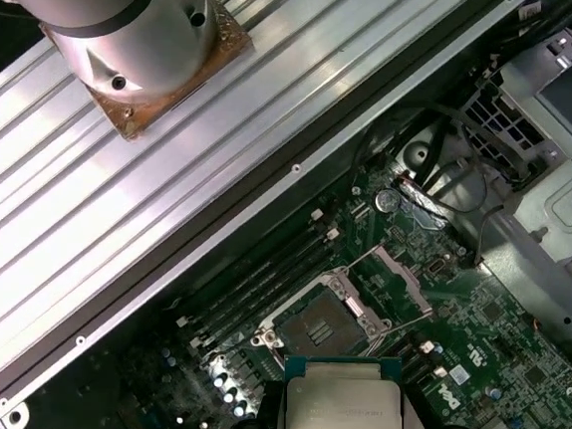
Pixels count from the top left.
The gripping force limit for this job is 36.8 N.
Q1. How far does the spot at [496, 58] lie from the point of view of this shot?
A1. 11.0 inches

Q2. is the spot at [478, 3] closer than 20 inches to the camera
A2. yep

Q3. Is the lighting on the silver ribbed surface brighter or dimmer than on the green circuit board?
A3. Brighter

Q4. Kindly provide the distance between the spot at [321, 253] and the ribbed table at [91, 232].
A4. 8.7 inches

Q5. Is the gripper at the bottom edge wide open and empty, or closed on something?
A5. Closed on something

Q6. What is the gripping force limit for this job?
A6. 36.8 N

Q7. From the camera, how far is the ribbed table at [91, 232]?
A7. 15.0 inches

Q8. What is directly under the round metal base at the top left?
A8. A brownish, copper-coloured plate

